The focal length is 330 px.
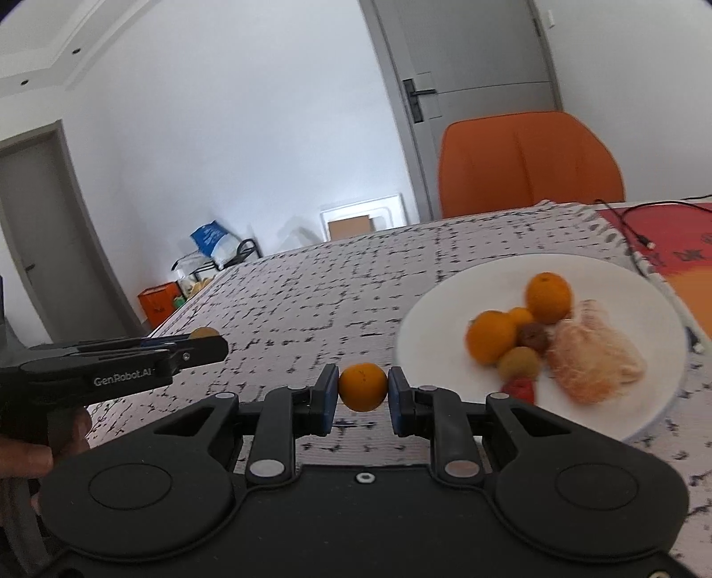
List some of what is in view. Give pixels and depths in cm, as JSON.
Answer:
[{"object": "white plate", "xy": [445, 303], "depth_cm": 26.5}, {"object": "yellow-green fruit", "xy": [518, 363], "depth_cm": 18.7}, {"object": "brown fruit", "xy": [534, 336], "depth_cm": 20.4}]

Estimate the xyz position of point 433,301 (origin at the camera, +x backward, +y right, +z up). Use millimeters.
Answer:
(-263, 54, -6)

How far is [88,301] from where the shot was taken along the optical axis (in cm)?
194.0

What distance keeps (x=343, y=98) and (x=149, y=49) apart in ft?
4.821

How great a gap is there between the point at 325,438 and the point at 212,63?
6.870 ft

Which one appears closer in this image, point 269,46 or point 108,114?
point 269,46

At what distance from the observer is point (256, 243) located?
6.497ft

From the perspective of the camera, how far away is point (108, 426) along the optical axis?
0.263 m

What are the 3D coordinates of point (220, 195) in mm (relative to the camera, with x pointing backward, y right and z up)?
(-1880, -912, 613)

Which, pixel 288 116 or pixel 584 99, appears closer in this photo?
pixel 584 99

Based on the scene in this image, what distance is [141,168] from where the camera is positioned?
1.835 metres

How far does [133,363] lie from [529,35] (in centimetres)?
189.6

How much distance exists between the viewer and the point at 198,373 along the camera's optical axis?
320 mm

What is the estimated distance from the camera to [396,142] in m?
1.566

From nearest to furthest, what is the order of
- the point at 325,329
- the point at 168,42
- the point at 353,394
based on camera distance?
1. the point at 353,394
2. the point at 325,329
3. the point at 168,42

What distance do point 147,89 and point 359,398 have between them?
247.5cm

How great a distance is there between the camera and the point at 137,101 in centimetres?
158.9

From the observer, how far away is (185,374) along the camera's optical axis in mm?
327
